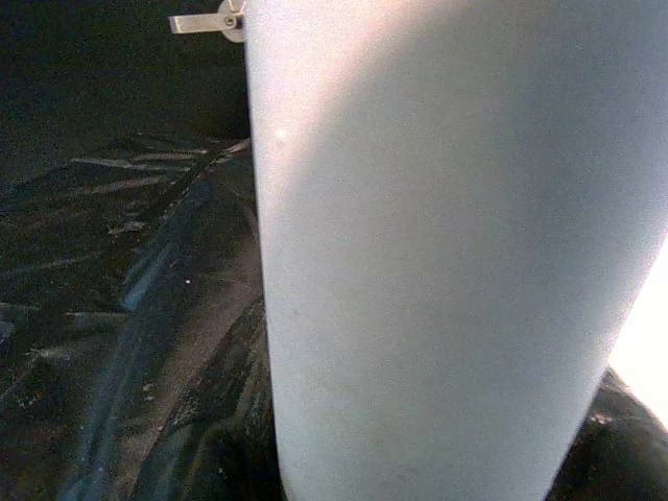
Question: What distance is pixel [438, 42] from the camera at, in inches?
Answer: ~1.7 in

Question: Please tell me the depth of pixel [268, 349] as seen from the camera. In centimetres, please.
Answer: ~6.2 cm

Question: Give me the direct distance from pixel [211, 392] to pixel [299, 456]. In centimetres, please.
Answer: ~1.6 cm

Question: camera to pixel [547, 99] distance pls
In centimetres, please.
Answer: ~4.4 cm

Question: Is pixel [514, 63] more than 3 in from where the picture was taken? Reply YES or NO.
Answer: NO

